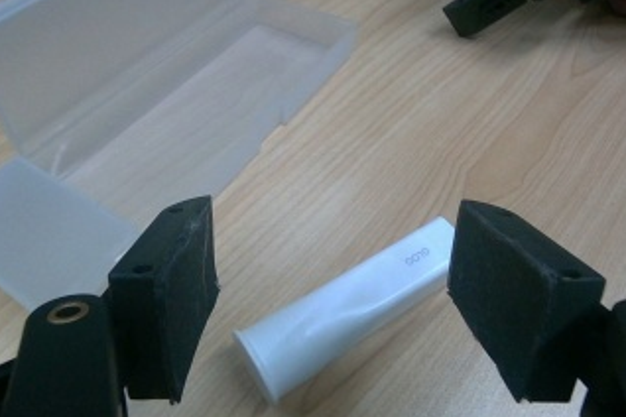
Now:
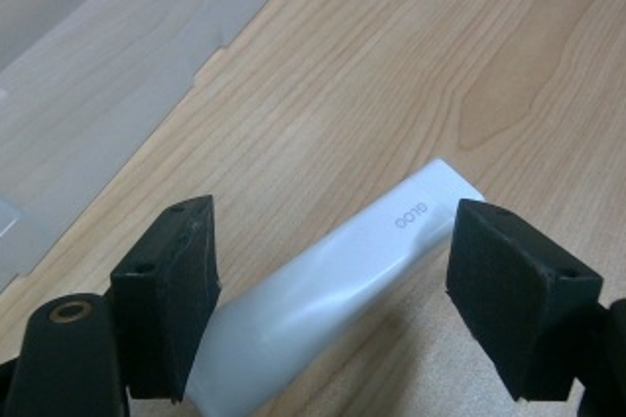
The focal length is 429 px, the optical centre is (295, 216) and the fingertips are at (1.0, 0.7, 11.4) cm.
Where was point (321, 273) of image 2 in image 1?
[342, 294]
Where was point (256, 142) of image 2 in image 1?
[305, 197]
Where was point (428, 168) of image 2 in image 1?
[433, 222]
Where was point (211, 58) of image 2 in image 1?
[273, 131]
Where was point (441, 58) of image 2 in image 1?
[453, 139]
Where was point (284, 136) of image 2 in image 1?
[326, 194]
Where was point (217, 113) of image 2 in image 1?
[276, 173]
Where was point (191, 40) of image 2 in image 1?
[260, 118]
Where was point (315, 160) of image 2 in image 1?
[349, 213]
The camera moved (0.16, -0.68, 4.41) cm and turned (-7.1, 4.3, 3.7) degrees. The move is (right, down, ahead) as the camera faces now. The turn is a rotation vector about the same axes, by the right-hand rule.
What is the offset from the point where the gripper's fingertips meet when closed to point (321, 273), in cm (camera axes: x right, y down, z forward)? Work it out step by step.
In image 1: (342, 294)
Lens distortion: small
With the camera's turn undone = (342, 294) rotated by (7.1, -4.3, -3.7) degrees = (312, 238)
Disparity in y = 238 - 273 = -35 px
Pixels from centre = 238 - 216 = 22 px
Depth = (focal length · move down - pixels from centre · move ahead) / disparity = (429 · (-0.68) - 22 · 4.41) / (-35) = (-291.72 - 97.02) / (-35) = -388.74 / (-35) = 11.1 cm
Right of the camera = (x - centre x) · depth / focal length = (321 - 295) · 11.1 / 429 = 0.7 cm
Down from the camera = (y - centre y) · depth / focal length = (273 - 216) · 11.1 / 429 = 1.5 cm
From the fingertips = (right, down, depth) - fingertips = (0.7, 1.5, 11.1) - (1.0, 0.7, 11.4) = (-0.3, 0.8, -0.3) cm
Would closing now pinch that exact spot? yes
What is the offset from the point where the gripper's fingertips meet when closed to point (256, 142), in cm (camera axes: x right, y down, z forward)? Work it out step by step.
In image 1: (305, 197)
Lens distortion: small, but there's too little parallax to triangulate reliably
Depth ≈ 14.7 cm
Right of the camera = (x - centre x) · depth / focal length = (256 - 295) · 14.7 / 429 = -1.3 cm
Down from the camera = (y - centre y) · depth / focal length = (142 - 216) · 14.7 / 429 = -2.5 cm
From the fingertips = (right, down, depth) - fingertips = (-1.3, -2.5, 14.7) - (1.0, 0.7, 11.4) = (-2.3, -3.2, 3.3) cm
Would closing now pinch that exact spot? no
